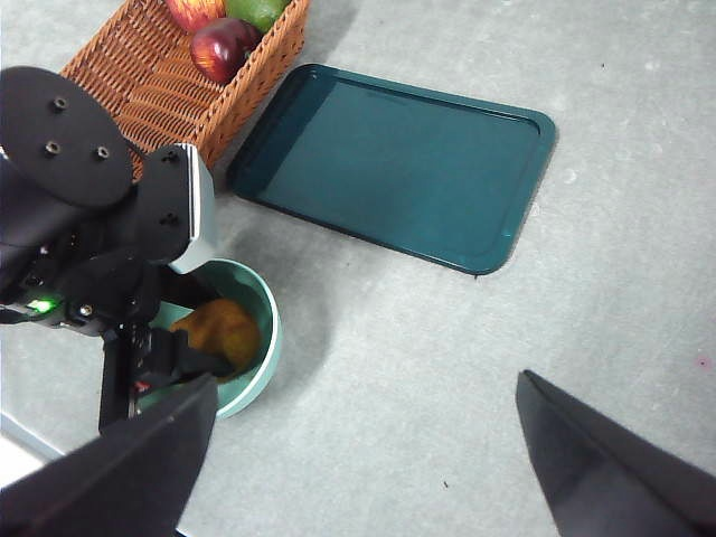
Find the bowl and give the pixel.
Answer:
(265, 336)

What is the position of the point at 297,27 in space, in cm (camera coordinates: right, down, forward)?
(-6.9, -23.5, 49.7)

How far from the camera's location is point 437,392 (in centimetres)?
35.7

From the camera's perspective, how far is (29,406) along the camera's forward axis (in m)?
0.407

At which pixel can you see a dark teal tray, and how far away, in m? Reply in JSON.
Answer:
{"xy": [403, 162], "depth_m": 0.444}

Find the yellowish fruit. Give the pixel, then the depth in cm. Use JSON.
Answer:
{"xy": [219, 329], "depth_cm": 35.1}

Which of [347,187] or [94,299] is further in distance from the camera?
[347,187]

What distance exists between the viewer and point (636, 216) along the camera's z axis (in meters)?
0.388

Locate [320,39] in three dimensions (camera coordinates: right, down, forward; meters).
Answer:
(-0.049, -0.240, 0.535)

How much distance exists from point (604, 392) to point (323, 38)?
0.431 m

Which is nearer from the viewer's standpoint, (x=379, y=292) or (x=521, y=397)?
(x=521, y=397)

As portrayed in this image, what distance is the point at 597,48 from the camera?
465 millimetres

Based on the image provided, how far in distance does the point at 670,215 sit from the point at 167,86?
1.598 ft

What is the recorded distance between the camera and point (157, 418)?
9.7cm

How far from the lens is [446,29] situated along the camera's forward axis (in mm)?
510

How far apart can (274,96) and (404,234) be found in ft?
0.690

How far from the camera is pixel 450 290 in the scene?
1.275 ft

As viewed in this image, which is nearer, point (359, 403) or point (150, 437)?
point (150, 437)

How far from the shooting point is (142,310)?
11.08 inches

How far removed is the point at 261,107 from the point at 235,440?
1.047 ft
